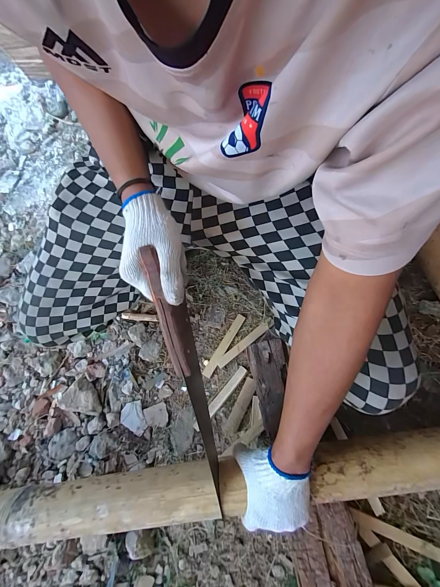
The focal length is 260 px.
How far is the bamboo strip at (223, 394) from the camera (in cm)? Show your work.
Edge pixels: (245, 368), (195, 429)
True size: about 17.9 cm
Size in pixels = sqrt((245 - 195)^2 + (429 - 368)^2) = 79 px
Depth = focal length * true size / size in pixels = 260 * 17.9 / 79 = 58.9 cm
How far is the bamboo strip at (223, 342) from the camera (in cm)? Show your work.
Edge pixels: (242, 315), (204, 376)
True size: about 17.3 cm
Size in pixels = sqrt((242 - 204)^2 + (376 - 315)^2) = 72 px
Depth = focal length * true size / size in pixels = 260 * 17.3 / 72 = 62.5 cm
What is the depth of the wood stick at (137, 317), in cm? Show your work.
Edge pixels: (121, 316), (157, 318)
True size: about 9.6 cm
Size in pixels = sqrt((157 - 121)^2 + (318 - 316)^2) = 36 px
Depth = focal length * true size / size in pixels = 260 * 9.6 / 36 = 69.3 cm
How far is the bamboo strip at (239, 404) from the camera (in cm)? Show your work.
Edge pixels: (252, 379), (226, 436)
True size: about 13.9 cm
Size in pixels = sqrt((252 - 226)^2 + (436 - 379)^2) = 63 px
Depth = focal length * true size / size in pixels = 260 * 13.9 / 63 = 57.4 cm
